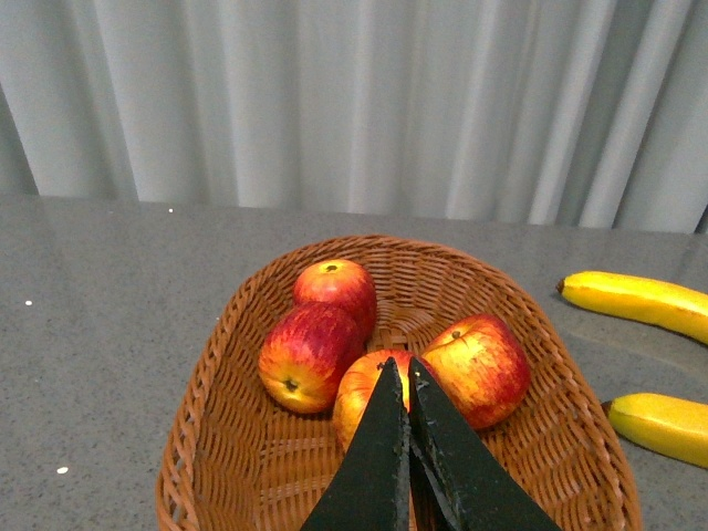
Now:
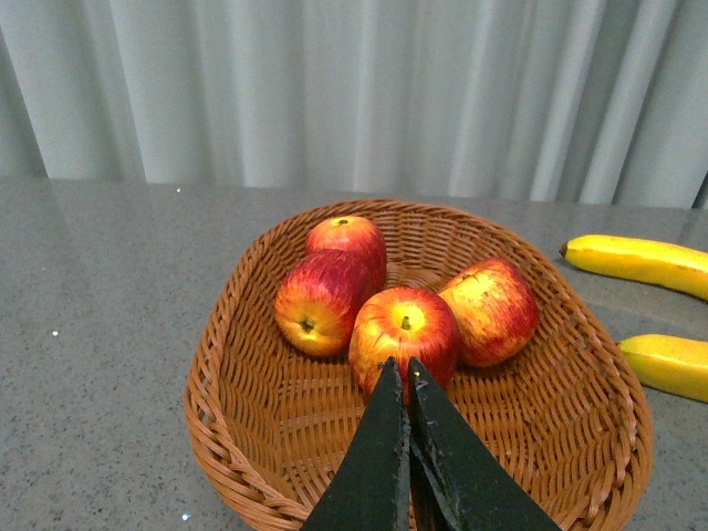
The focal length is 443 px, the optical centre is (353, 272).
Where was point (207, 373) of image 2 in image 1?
[182, 453]
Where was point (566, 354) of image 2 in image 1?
[557, 423]
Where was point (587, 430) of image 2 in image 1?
[575, 517]
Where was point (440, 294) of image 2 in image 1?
[428, 356]
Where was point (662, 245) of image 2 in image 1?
[661, 283]
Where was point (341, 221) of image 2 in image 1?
[329, 267]
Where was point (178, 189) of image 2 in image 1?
[170, 209]
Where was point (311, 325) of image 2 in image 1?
[295, 385]
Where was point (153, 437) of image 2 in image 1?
[130, 505]
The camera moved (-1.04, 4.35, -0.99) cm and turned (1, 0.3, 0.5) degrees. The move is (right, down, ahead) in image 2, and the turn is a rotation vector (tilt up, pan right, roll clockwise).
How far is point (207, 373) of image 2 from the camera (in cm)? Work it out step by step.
Match in image 1: (182, 453)
Lens distortion: small
With the camera's turn undone = (182, 453) rotated by (-1, -0.3, -0.5) degrees = (180, 464)
Disparity in y = 464 - 373 = 91 px
Pixels from centre = 464 - 272 = 192 px
Depth = (focal length * move down - pixels from centre * move ahead) / disparity = (443 * 4.35 - 192 * (-0.99)) / 91 = (1927.05 - (-190.08)) / 91 = 2117.13 / 91 = 23.3 cm
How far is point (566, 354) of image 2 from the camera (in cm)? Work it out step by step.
Match in image 1: (557, 423)
Lens distortion: small
With the camera's turn undone = (557, 423) rotated by (-1, -0.3, -0.5) degrees = (557, 430)
Disparity in y = 430 - 354 = 76 px
Pixels from centre = 430 - 272 = 158 px
Depth = (focal length * move down - pixels from centre * move ahead) / disparity = (443 * 4.35 - 158 * (-0.99)) / 76 = (1927.05 - (-156.42)) / 76 = 2083.47 / 76 = 27.4 cm
